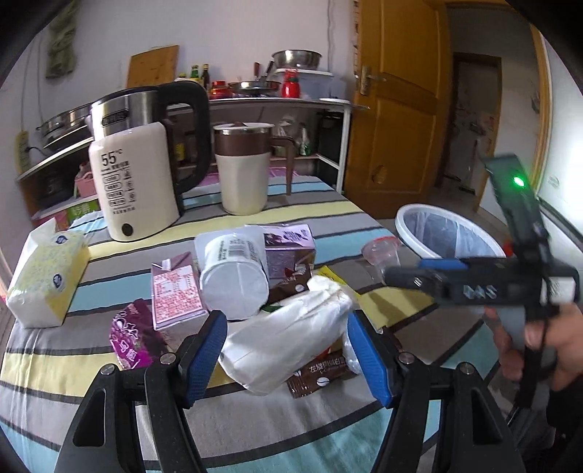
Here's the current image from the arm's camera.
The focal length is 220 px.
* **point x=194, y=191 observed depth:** 42 cm
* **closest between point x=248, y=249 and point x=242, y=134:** point x=248, y=249
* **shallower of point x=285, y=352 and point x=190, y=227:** point x=285, y=352
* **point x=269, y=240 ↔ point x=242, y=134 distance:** 16 cm
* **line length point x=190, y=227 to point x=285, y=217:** 14 cm
